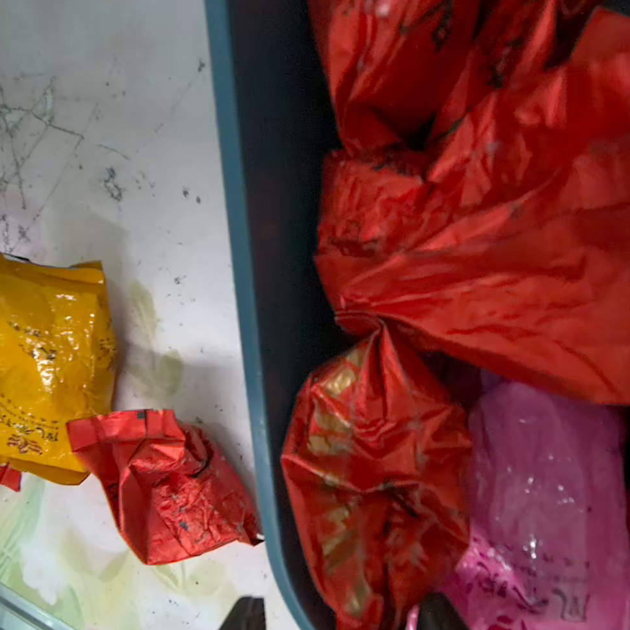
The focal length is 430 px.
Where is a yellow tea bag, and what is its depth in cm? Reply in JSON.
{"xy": [35, 311], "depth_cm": 17.6}
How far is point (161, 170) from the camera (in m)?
0.181
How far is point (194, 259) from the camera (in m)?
0.186
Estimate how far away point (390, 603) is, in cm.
11.2
